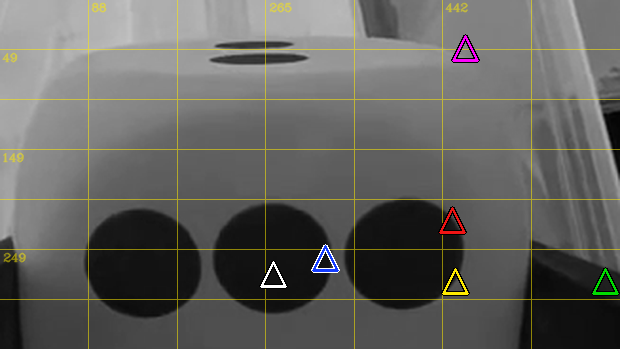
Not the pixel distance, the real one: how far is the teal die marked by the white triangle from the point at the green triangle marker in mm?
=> 45 mm
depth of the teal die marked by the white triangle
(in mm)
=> 88 mm
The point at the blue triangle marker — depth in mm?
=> 89 mm
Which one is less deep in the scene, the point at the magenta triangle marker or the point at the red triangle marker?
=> The point at the red triangle marker
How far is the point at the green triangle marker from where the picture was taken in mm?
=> 92 mm
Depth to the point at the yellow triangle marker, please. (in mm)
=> 93 mm
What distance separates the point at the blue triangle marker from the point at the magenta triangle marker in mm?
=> 187 mm
